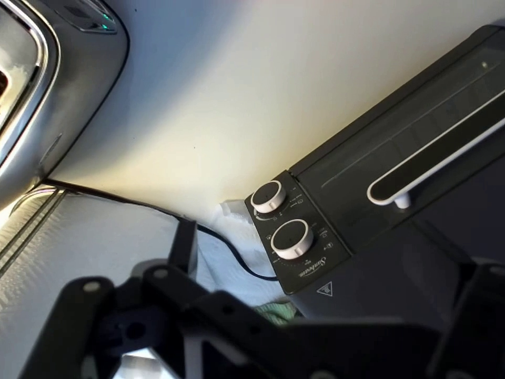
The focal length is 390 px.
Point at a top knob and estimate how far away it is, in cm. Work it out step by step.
Location: (268, 197)
Edge pixels: (256, 209), (281, 184)
Span in the image = √((281 - 256)² + (209 - 184)²) = 35 px
Physical span ≈ 4.1 cm
Depth = focal length · physical span / span in the image = 390 · 4.1 / 35 = 45.7 cm
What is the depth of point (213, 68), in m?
0.45
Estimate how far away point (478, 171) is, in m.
0.32
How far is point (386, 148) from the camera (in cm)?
42.5
